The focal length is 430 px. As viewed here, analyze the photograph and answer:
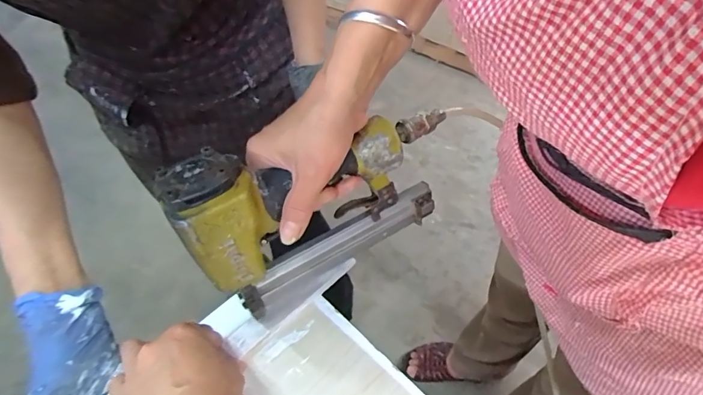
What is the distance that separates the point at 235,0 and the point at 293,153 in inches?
11.42

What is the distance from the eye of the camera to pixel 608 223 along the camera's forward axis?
1.027 ft

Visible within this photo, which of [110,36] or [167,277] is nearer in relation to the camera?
[110,36]

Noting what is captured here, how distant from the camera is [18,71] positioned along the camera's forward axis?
1.239 ft

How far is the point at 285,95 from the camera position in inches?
24.38

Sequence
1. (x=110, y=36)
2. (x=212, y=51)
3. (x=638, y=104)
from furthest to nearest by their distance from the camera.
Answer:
(x=212, y=51) → (x=110, y=36) → (x=638, y=104)

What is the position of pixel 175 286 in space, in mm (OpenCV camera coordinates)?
(-521, 264, 1265)

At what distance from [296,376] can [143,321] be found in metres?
0.92

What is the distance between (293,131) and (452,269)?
110.2 cm

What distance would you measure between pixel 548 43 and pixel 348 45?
0.19 m

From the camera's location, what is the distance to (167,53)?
1.647ft

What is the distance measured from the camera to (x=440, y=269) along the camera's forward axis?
134.3 cm

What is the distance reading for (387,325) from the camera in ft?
3.76

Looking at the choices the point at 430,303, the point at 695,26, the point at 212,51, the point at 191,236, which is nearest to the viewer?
the point at 695,26

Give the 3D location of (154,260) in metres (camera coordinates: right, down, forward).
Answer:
(-0.628, 0.202, 1.361)

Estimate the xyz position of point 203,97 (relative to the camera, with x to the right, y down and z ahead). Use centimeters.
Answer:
(-20.7, -14.0, 59.7)

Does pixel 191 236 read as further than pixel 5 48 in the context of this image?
No

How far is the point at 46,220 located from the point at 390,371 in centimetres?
33.7

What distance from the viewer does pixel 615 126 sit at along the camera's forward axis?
14.3cm

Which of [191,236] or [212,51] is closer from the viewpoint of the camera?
[191,236]

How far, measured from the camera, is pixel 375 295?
1200 mm

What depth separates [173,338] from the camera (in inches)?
12.34
